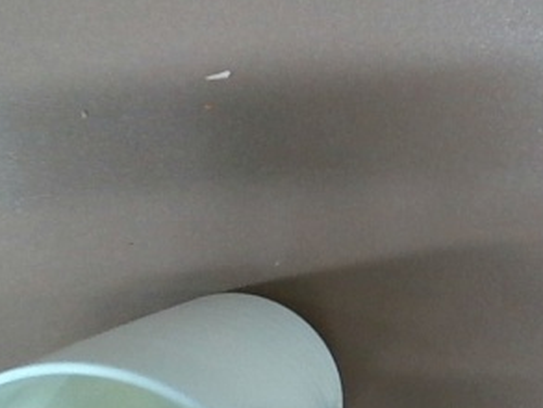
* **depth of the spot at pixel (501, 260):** 17.7 centimeters
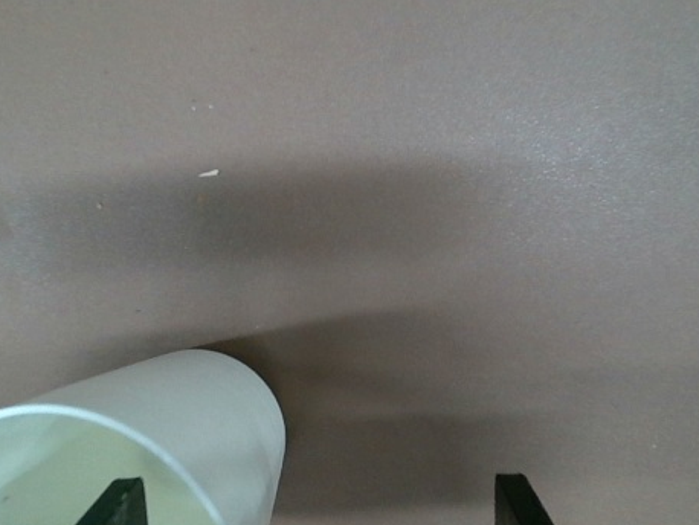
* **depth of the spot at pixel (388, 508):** 19.3 centimeters
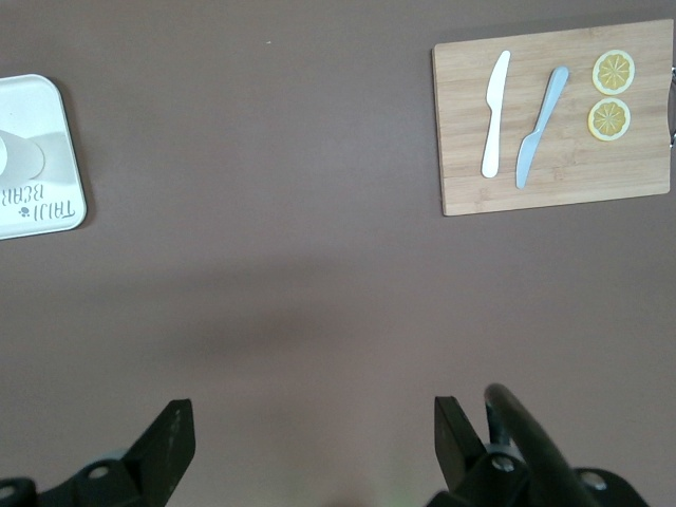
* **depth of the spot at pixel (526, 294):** 62.5 centimeters
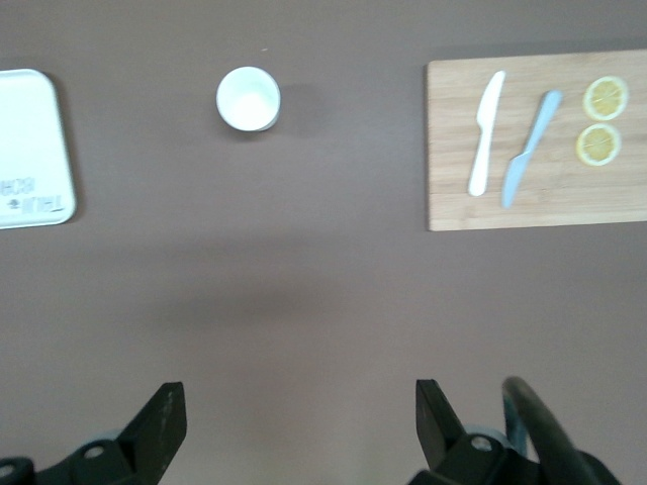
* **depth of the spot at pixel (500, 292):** 60.1 centimeters
